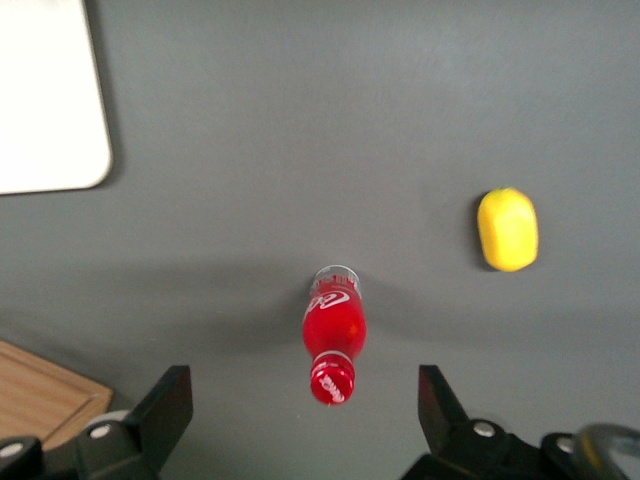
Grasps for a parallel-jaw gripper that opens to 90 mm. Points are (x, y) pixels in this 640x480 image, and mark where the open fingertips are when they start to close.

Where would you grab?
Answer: [[459, 244], [543, 218]]

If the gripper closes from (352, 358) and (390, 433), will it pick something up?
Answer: No

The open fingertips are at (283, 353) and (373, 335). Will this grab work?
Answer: Yes

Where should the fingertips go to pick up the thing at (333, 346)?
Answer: [[281, 372], [383, 348]]

